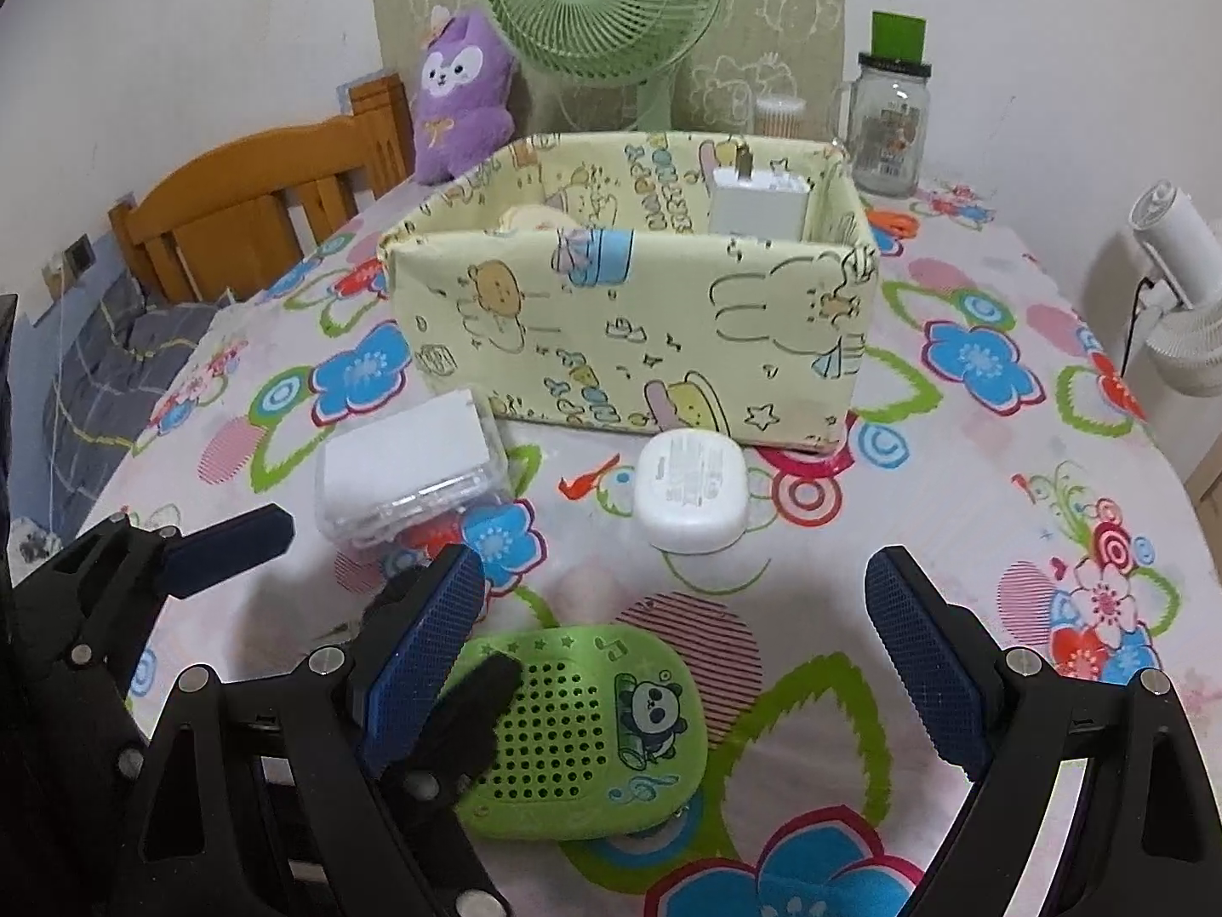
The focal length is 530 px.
[request] Compared with the purple plush toy, which side edge of the frame is the white charger closer to, left or right?
[reply] Right
[request] From the camera's view, to catch the white charger before it topples sideways into the purple plush toy, put the support on its left or right side?
[reply] Left
[request] Suppose the image is mirrored top-to-bottom; is the white charger then positioned lower in it than the green lid?
[reply] No
[request] Would shoving the green lid rightward bring it closer to the middle of the picture?
[reply] No
